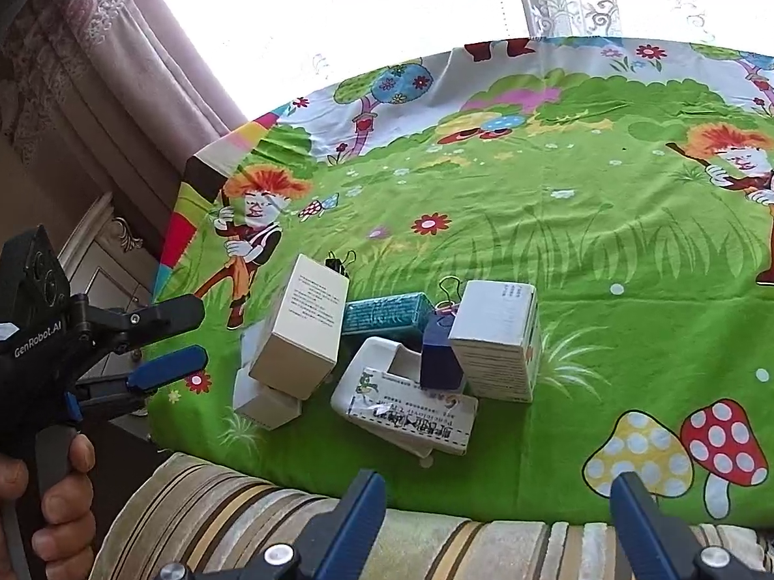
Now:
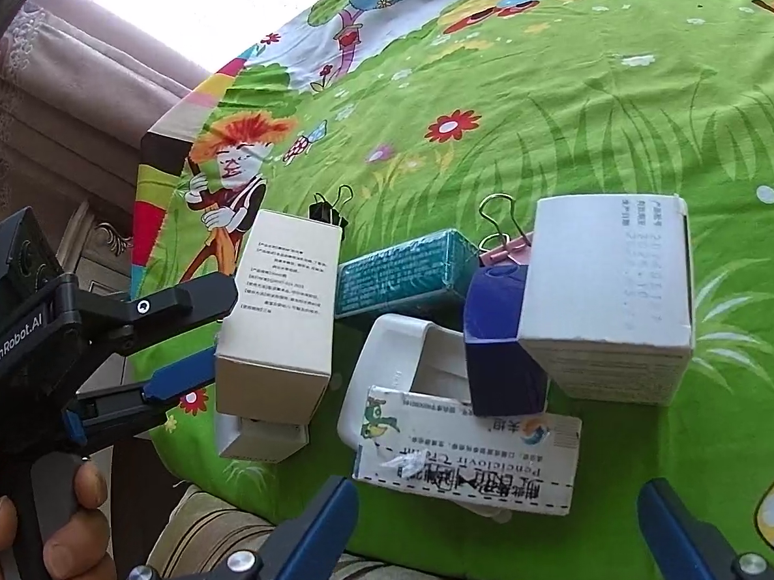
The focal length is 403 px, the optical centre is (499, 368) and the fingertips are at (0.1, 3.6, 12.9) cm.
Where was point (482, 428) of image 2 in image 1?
[423, 396]
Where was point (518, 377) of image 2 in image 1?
[447, 369]
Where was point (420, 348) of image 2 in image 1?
[393, 356]
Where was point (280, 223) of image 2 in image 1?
[312, 265]
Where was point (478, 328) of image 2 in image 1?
[430, 339]
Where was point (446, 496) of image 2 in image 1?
[397, 430]
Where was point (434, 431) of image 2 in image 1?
[397, 394]
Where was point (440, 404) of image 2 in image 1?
[402, 381]
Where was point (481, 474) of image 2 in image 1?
[419, 420]
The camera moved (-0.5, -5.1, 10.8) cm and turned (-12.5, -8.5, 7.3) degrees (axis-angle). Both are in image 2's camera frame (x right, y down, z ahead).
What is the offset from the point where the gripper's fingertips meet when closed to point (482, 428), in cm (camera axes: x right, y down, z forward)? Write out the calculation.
Match in image 1: (423, 396)
Lens distortion: small
With the camera's turn undone = (423, 396) rotated by (12.5, 8.5, -7.3) degrees = (482, 314)
Parallax in y = 314 - 428 = -114 px
Pixels from centre = 314 - 368 = -54 px
Depth = (focal length × move down - pixels from centre × move ahead) / parallax = (403 × (-5.1) - (-54) × 10.8) / (-114) = (-2055.3 - (-583.2)) / (-114) = -1472.1 / (-114) = 12.9 cm
Right of the camera = (x - centre x) × depth / focal length = (482 - 499) × 12.9 / 403 = -0.5 cm
Down from the camera = (y - centre y) × depth / focal length = (428 - 368) × 12.9 / 403 = 1.9 cm
From the fingertips = (right, down, depth) - fingertips = (-0.5, 1.9, 12.9) - (0.1, 3.6, 12.9) = (-0.6, -1.7, 0.0) cm
If I closed now, would that point be between the fingertips? maybe
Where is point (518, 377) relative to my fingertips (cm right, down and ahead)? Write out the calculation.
Match in image 1: (447, 369)
Lens distortion: small
With the camera's turn undone = (447, 369) rotated by (12.5, 8.5, -7.3) degrees = (502, 283)
Parallax in y = 283 - 377 = -94 px
Pixels from centre = 283 - 368 = -85 px
Depth = (focal length × move down - pixels from centre × move ahead) / parallax = (403 × (-5.1) - (-85) × 10.8) / (-94) = (-2055.3 - (-918)) / (-94) = -1137.3 / (-94) = 12.1 cm
Right of the camera = (x - centre x) × depth / focal length = (518 - 499) × 12.1 / 403 = 0.6 cm
Down from the camera = (y - centre y) × depth / focal length = (377 - 368) × 12.1 / 403 = 0.3 cm
From the fingertips = (right, down, depth) - fingertips = (0.6, 0.3, 12.1) - (0.1, 3.6, 12.9) = (0.5, -3.3, -0.8) cm
If I closed now, would that point be between the fingertips? no
